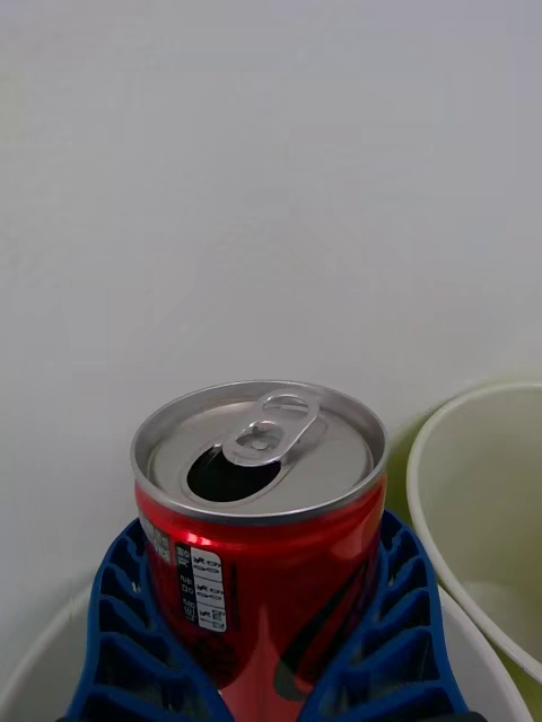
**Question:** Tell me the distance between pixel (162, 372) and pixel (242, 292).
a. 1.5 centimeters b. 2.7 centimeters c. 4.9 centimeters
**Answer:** c

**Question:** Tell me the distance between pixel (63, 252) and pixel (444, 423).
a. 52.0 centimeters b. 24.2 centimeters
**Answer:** b

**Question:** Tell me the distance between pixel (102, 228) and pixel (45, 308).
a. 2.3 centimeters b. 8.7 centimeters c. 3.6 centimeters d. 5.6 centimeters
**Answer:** c

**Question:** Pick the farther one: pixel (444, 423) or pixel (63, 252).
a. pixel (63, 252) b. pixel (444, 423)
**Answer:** b

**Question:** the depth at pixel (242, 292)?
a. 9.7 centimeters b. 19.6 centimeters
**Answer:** b

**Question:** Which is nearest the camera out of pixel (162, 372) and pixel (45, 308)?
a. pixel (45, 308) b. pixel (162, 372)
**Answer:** a

